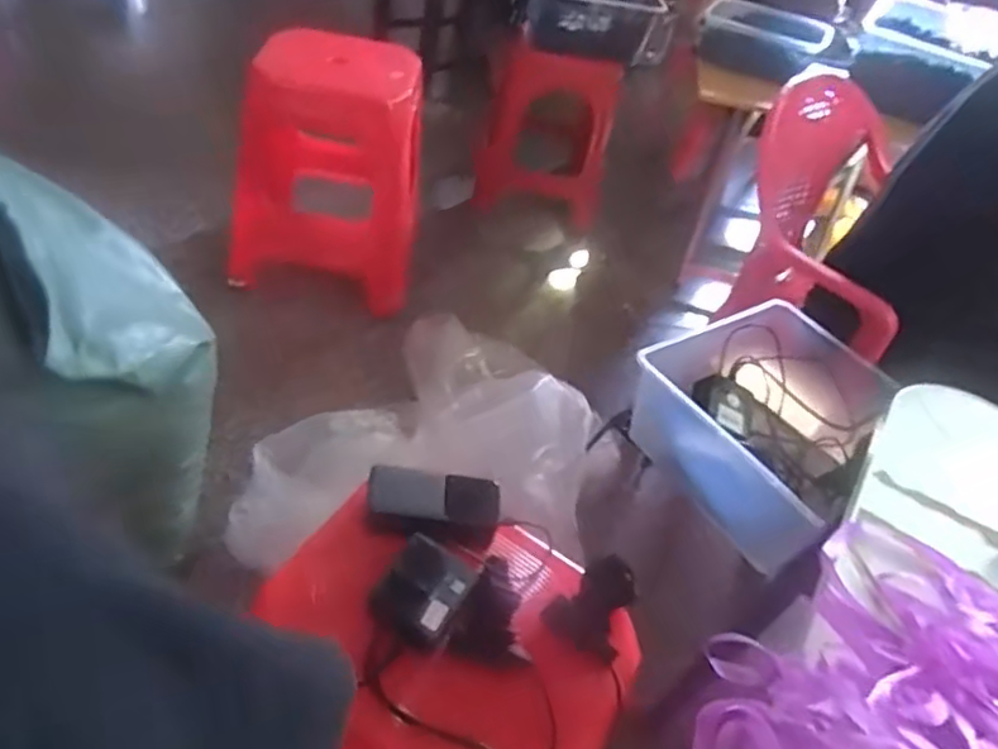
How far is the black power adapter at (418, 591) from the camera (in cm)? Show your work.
Edges: (455, 553), (401, 641)
Real size ≈ 9.3 cm
Apparent size = √((455 - 401)² + (641 - 553)²) = 103 px
Focal length ≈ 720 px
Distance = focal length · real size / apparent size = 720 · 9.3 / 103 = 65.0 cm
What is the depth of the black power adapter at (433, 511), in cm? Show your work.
Edges: (366, 494), (500, 516)
Real size ≈ 13.1 cm
Apparent size = √((500 - 366)² + (516 - 494)²) = 136 px
Distance = focal length · real size / apparent size = 720 · 13.1 / 136 = 69.4 cm
